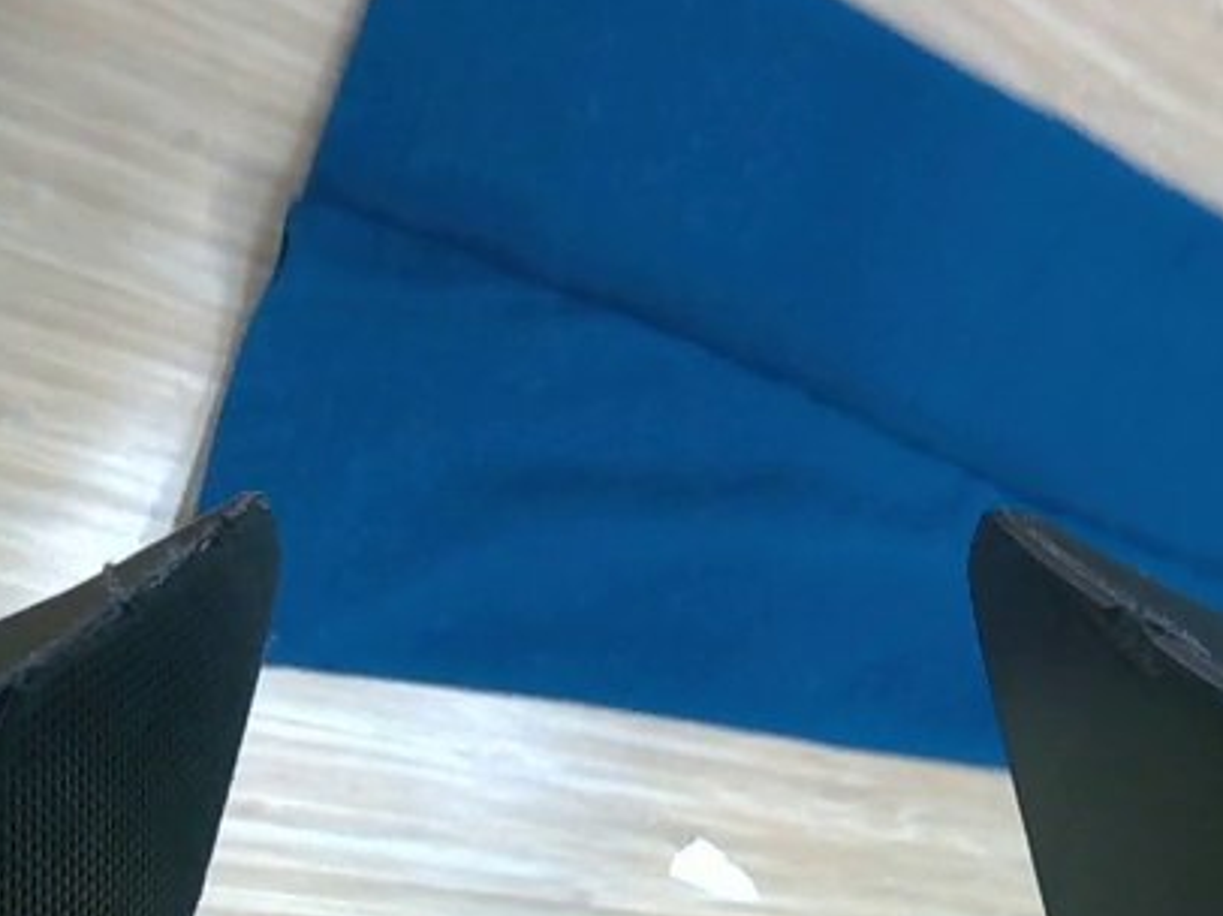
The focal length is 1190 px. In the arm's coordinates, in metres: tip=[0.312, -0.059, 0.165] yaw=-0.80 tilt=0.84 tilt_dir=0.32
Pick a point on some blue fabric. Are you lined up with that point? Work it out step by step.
Blue fabric: pixel (679, 308)
Where the gripper would land if lowered straight down: (367, 372)
Offset right in the image ~ 0.083 m
Offset up in the image ~ 0.011 m
Image right, in the arm's axes = (cos(yaw), sin(yaw)) = (cos(-0.80), sin(-0.80)) = (0.697, -0.717)
Image up, in the arm's axes = (-sin(yaw), cos(yaw)) = (0.717, 0.697)
Move = offset right * image right + offset up * image up = 0.083 * (0.697, -0.717) + 0.011 * (0.717, 0.697) = (0.066, -0.052) m
Target = tip + move = (0.312, -0.059) + (0.066, -0.052) = (0.378, -0.111) m
Distance to move = sqrt(0.066**2 + (-0.052)**2) = 0.084 m
Lined up (within 0.02 m)? 0.084 >= 0.02, so no
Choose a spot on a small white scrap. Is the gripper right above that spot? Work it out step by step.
Small white scrap: pixel (700, 866)
Where the gripper would land if lowered straight down: (367, 372)
Offset right in the image ~ 0.094 m
Offset up in the image ~ -0.157 m
Image right, in the arm's axes = (cos(yaw), sin(yaw)) = (cos(-0.80), sin(-0.80)) = (0.697, -0.717)
Image up, in the arm's axes = (-sin(yaw), cos(yaw)) = (0.717, 0.697)
Move = offset right * image right + offset up * image up = 0.094 * (0.697, -0.717) + (-0.157) * (0.717, 0.697) = (-0.047, -0.177) m
Target = tip + move = (0.312, -0.059) + (-0.047, -0.177) = (0.265, -0.236) m
Distance to move = sqrt((-0.047)**2 + (-0.177)**2) = 0.183 m
Lined up (within 0.02 m)? 0.183 >= 0.02, so no
